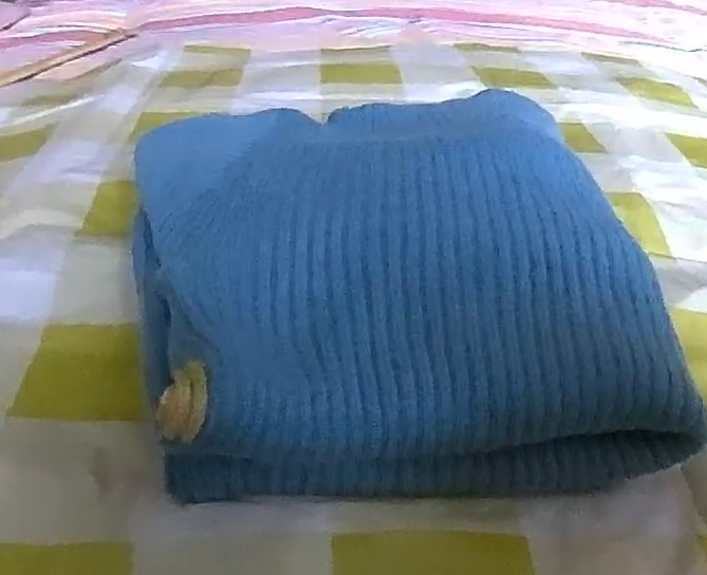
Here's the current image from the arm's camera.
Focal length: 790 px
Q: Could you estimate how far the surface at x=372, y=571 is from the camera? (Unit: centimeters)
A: Somewhere near 20.2 centimeters.
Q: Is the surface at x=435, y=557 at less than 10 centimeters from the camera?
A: No
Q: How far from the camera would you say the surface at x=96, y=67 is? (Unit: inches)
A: That's 25.4 inches.
